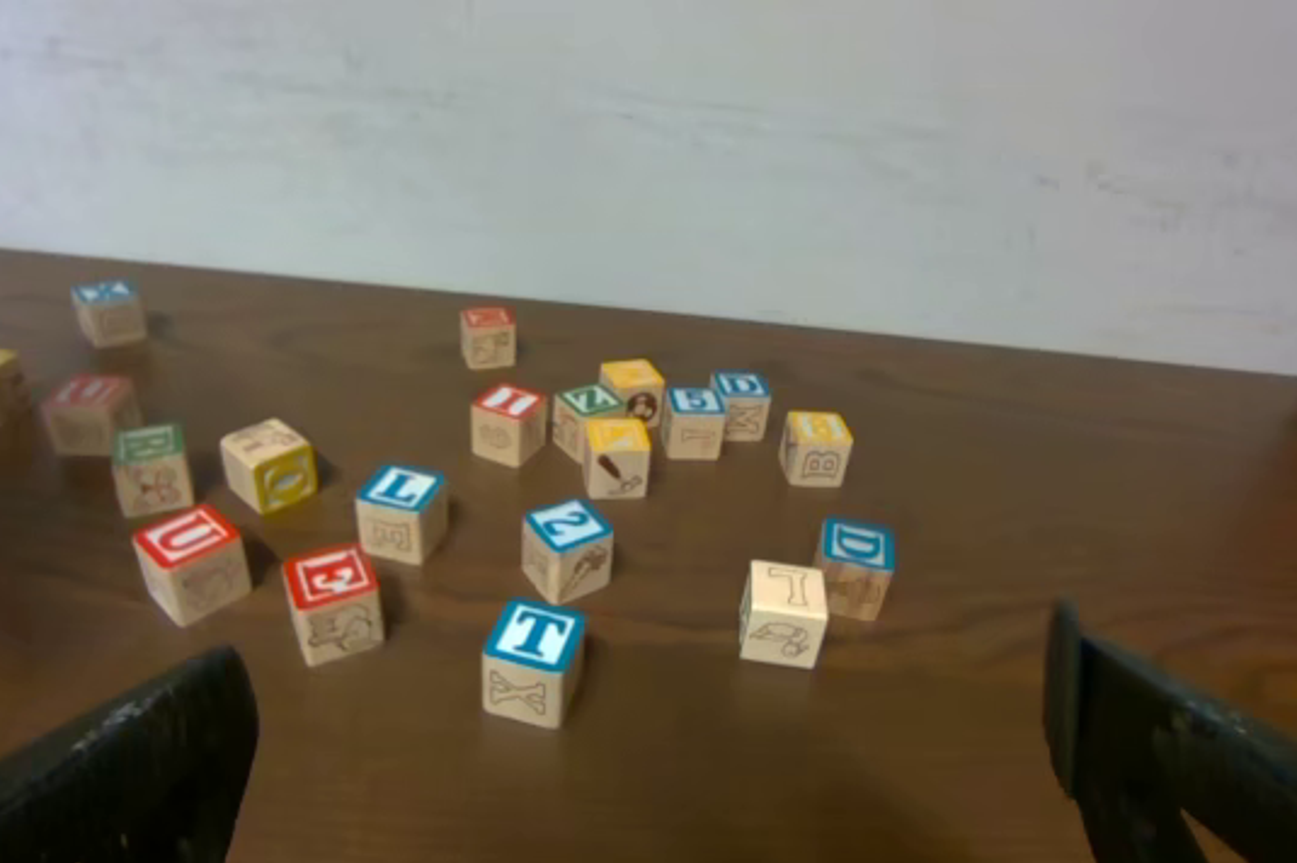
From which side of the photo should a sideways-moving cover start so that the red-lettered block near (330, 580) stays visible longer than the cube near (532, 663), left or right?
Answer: right
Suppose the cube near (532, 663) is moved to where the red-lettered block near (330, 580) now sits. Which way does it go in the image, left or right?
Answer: left
